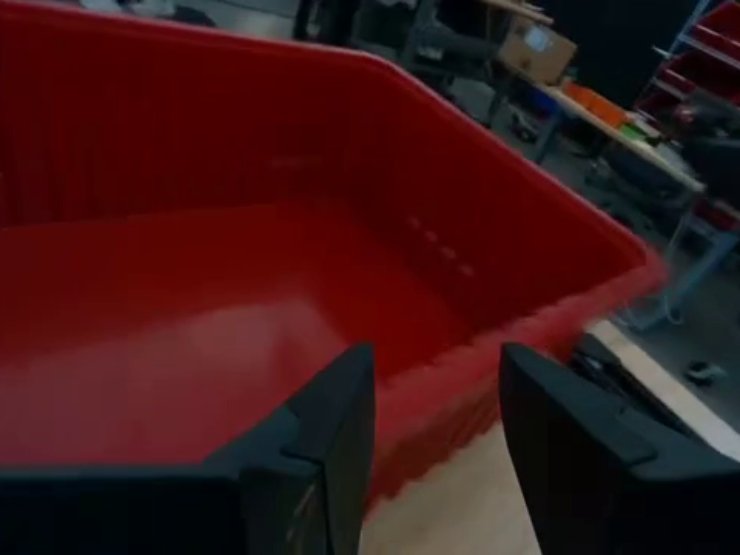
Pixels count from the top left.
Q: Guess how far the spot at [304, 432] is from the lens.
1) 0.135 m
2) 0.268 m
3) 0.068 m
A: 3) 0.068 m
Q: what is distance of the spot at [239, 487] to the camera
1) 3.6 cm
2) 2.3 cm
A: 1) 3.6 cm
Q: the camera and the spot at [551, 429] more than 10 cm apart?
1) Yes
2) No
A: 2) No
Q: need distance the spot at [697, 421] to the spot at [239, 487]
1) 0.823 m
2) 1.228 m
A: 1) 0.823 m
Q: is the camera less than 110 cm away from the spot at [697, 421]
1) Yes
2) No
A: 1) Yes
